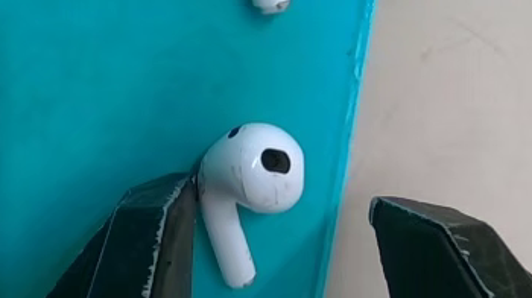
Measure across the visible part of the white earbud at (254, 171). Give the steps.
Physical span ≈ 2.3 cm
Endpoints: (213, 245), (279, 129)
Span in pixels = √((279 − 213)² + (245 − 129)²) = 133 px
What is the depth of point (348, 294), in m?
0.113
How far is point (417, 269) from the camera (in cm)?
8.9
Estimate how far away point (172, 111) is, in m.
0.095
